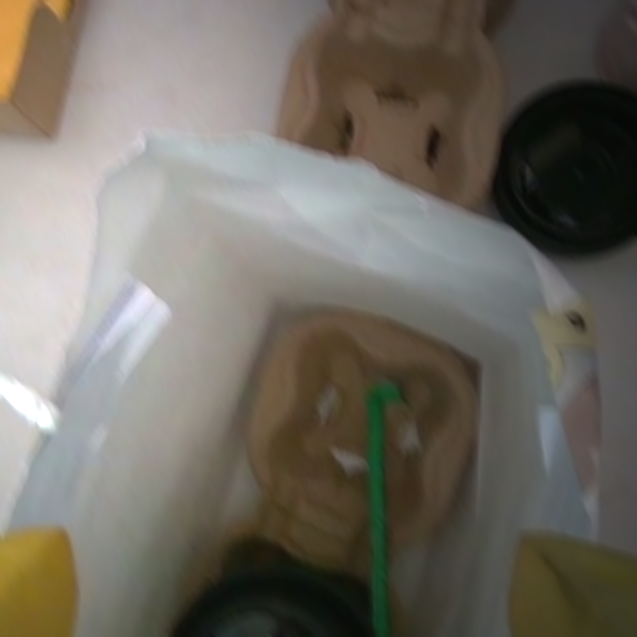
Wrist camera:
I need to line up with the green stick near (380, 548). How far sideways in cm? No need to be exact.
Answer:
right 4
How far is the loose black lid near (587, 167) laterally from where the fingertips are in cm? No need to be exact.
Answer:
right 16
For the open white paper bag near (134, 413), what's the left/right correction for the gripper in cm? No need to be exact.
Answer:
left 5
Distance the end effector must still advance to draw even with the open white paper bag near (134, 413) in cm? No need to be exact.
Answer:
13
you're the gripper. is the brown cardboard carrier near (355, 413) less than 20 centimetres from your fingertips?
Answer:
nope
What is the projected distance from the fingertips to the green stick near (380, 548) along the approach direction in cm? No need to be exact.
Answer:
21
